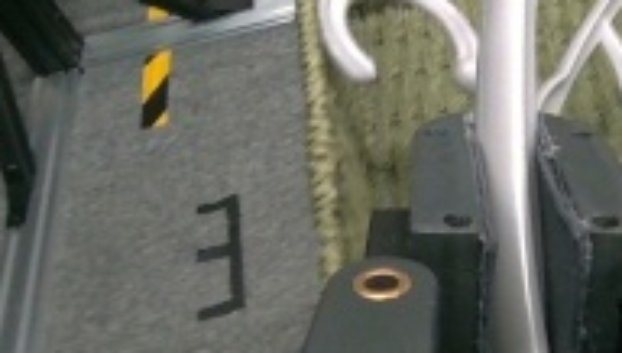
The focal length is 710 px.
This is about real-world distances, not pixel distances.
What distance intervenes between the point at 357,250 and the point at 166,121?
3.679ft

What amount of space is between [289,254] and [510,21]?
968 mm

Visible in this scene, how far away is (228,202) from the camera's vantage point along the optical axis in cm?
114.1

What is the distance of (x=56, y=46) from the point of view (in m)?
1.35

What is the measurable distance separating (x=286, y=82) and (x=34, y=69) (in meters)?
0.48

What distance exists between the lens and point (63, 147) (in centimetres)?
129.5

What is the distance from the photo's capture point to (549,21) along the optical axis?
341mm

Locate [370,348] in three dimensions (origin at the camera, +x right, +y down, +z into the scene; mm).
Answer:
(6, 15, 64)

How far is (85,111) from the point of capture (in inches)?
52.61

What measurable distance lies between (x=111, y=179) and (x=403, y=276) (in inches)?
47.23

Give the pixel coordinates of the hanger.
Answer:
(516, 69)

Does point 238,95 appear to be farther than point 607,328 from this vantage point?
Yes

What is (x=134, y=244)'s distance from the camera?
114.2 centimetres

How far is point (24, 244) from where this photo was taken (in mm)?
1192

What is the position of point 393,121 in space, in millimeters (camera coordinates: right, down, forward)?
(40, -26, 335)

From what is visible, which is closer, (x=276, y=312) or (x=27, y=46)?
(x=276, y=312)

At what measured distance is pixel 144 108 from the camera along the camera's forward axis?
4.284ft

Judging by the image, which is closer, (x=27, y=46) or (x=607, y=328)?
(x=607, y=328)
